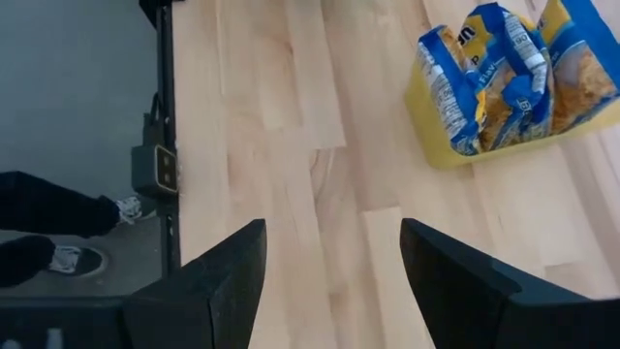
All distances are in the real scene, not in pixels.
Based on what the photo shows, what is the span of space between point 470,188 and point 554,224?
0.098m

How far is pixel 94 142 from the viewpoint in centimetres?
127.8

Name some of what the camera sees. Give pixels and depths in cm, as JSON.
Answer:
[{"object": "yellow tray", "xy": [432, 136], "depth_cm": 33.1}]

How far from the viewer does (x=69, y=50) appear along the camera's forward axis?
1.389 meters

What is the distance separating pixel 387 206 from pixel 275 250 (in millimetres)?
131

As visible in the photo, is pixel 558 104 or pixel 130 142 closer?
pixel 558 104

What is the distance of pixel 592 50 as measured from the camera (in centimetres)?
26.5

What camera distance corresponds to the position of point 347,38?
0.403 metres

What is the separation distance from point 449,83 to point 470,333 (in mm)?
251

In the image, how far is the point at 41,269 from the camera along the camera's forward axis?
0.991 meters

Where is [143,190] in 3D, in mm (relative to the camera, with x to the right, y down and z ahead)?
(-160, 13, 306)

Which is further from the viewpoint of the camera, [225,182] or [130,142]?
[130,142]

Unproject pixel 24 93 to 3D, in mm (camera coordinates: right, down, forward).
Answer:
(-1211, -359, 1332)

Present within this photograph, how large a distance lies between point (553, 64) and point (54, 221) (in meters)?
1.185

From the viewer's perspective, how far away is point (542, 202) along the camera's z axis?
0.349 metres

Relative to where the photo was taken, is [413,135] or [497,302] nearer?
[497,302]

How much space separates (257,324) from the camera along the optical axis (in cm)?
31.5

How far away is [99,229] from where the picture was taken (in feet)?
3.623
